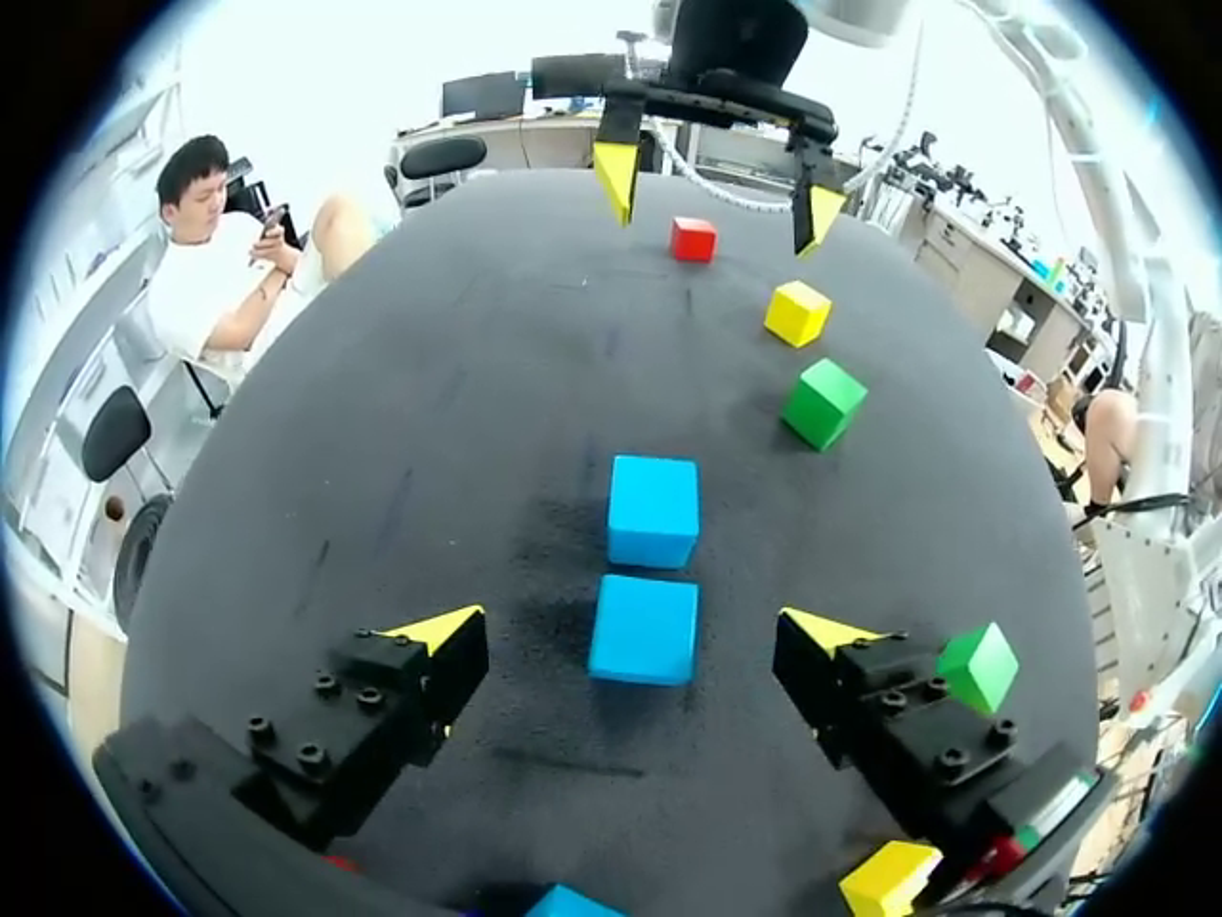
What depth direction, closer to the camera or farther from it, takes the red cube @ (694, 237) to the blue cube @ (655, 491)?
closer

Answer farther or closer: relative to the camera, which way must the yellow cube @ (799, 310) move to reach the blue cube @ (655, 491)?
closer

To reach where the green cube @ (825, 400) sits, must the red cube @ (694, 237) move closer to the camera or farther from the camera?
closer

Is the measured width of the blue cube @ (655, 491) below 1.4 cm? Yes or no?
no

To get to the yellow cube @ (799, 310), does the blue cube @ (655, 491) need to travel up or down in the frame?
up

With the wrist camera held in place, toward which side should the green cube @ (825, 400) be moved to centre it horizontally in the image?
left

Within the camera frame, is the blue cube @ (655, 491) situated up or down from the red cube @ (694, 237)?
down

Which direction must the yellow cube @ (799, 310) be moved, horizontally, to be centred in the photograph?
left

